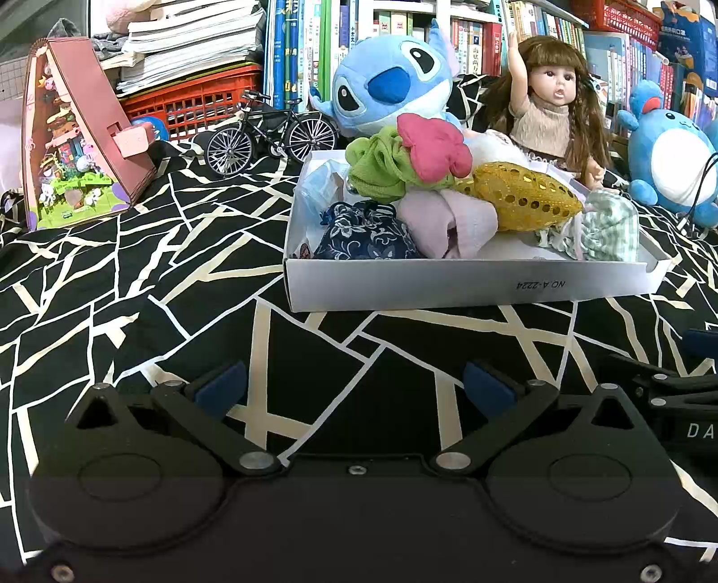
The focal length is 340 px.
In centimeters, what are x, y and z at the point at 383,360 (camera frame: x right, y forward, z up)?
(1.3, 15.9, -3.8)

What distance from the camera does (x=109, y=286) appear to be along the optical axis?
19.9 centimetres

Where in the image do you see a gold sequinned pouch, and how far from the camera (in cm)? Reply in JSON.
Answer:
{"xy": [521, 202], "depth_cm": 18.7}

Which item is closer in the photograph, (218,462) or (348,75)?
(218,462)

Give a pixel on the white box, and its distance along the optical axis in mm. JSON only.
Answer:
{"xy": [471, 287], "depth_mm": 180}

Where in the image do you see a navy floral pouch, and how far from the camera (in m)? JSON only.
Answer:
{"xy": [366, 233], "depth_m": 0.191}

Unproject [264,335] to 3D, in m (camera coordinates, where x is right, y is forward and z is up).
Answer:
(-0.049, 0.171, -0.028)

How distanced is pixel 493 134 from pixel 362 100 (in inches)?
8.70

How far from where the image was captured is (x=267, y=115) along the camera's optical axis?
38.4 centimetres

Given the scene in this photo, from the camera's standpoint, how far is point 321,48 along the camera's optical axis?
0.38 metres

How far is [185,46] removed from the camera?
0.31 metres

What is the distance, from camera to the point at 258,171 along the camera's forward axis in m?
0.39

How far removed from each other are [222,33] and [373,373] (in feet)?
1.41

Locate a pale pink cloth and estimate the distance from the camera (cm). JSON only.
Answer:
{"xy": [453, 220], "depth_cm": 19.2}

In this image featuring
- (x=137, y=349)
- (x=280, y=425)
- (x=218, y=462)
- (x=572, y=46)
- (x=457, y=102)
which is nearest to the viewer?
(x=218, y=462)

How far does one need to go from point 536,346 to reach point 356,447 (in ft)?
0.37

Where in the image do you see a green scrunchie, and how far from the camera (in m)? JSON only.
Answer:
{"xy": [382, 168], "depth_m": 0.200}

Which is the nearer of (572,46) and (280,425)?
(280,425)

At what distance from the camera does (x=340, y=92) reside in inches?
13.13

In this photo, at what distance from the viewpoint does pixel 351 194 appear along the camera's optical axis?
256 millimetres

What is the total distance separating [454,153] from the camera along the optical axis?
18.3 centimetres

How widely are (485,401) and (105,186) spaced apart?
41.6 cm

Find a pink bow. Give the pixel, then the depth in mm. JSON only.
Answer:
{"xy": [431, 148], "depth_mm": 173}
